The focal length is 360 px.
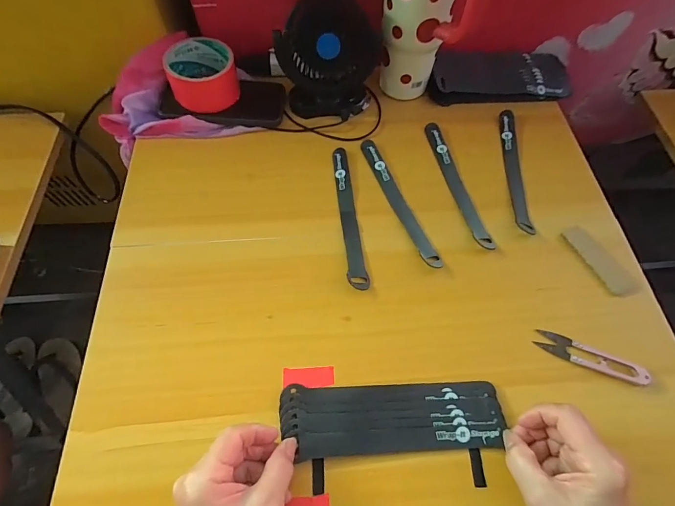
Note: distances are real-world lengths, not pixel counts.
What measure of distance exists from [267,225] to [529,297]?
301 millimetres

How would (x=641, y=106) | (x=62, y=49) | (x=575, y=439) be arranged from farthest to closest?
(x=62, y=49) > (x=641, y=106) > (x=575, y=439)

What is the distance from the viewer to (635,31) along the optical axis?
1.696 ft

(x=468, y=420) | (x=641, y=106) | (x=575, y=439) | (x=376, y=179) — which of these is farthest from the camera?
(x=641, y=106)

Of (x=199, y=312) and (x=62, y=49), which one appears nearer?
(x=199, y=312)

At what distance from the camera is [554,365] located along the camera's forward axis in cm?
36.0

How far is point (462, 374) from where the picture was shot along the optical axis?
1.134ft

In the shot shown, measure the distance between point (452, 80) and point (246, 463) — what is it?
20.35 inches

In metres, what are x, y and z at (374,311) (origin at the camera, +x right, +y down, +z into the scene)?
(0.038, 0.061, 0.371)

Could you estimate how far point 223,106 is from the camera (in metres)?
0.479

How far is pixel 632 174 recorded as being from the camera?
0.897 meters

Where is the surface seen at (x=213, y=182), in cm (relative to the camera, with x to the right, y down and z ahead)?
(-15.4, -8.8, 44.3)

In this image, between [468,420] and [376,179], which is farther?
[376,179]

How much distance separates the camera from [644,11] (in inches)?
19.18

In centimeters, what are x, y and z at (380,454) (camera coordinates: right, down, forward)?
(3.9, 18.1, 32.1)

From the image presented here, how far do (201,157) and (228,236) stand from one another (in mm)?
122

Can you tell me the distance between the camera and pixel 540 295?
0.382 metres

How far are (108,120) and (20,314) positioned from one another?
690 millimetres

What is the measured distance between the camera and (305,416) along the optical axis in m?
0.324

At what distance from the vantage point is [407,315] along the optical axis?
369mm

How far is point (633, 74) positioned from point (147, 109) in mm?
751

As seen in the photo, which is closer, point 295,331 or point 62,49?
point 295,331

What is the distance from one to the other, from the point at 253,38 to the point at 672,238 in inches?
39.58
